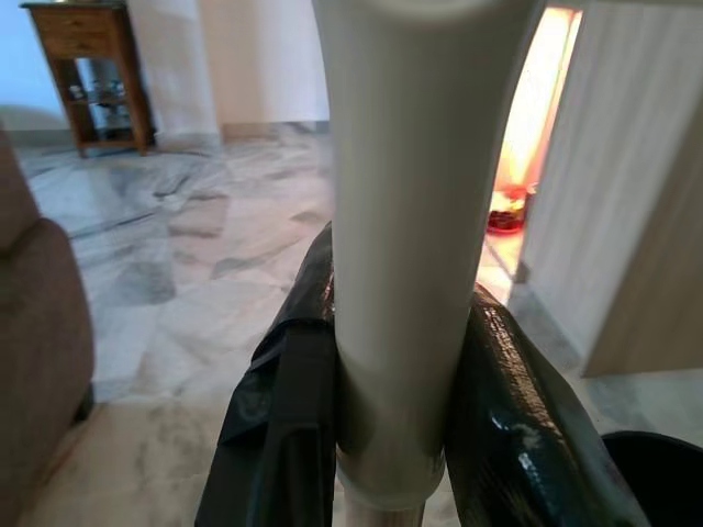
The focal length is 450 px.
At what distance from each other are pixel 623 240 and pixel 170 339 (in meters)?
1.11

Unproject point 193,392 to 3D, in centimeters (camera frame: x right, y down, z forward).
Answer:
(-37.6, 29.9, 103.4)

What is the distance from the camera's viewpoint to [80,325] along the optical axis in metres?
0.87

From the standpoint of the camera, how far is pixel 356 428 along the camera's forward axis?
0.07 meters

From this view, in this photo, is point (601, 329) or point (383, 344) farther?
point (601, 329)

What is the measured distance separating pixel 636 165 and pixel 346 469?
3.244ft

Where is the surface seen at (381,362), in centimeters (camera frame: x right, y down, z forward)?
(0.4, 1.5, 6.6)

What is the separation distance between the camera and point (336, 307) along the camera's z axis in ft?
0.22

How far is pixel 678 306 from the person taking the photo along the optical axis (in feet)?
3.20

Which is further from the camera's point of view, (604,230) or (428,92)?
(604,230)

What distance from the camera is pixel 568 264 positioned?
111.0 centimetres

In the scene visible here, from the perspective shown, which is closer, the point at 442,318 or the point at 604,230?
the point at 442,318

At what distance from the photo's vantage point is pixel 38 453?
77.8 centimetres

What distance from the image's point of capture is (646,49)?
2.737 feet

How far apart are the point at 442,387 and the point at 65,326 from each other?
3.146 ft

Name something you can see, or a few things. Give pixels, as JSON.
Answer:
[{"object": "cream broom handle", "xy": [402, 219]}]

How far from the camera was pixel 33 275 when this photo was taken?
2.639 ft
